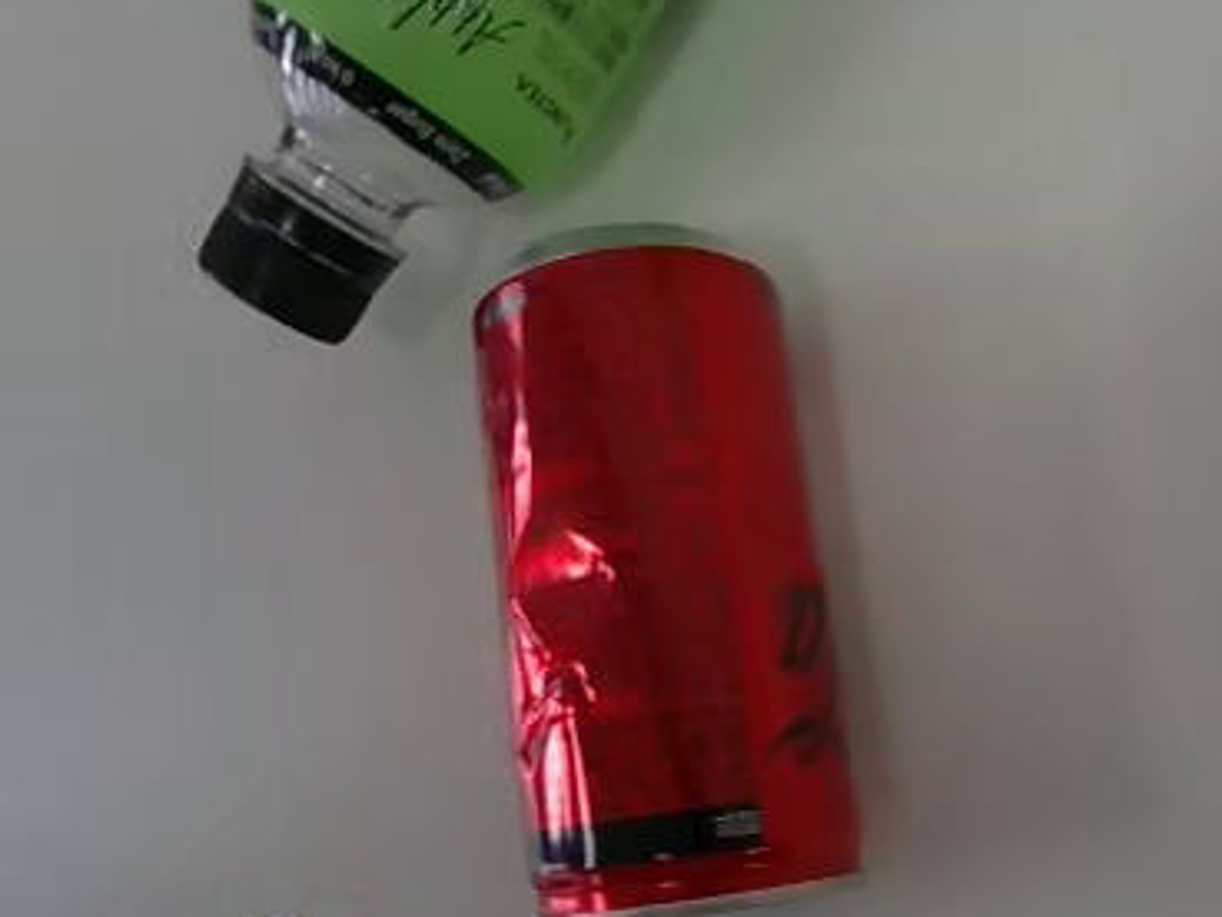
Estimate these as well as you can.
[request] Please work out how wide the dented can seen at x=665, y=583 is. Roughly is fine.
[reply] 2 inches
[request] Determine the length of the dented can seen at x=665, y=583. Roughly is fine.
[reply] 4 inches
[request] distance camera the dented can seen at x=665, y=583
Roughly is fine.
[reply] 7 inches
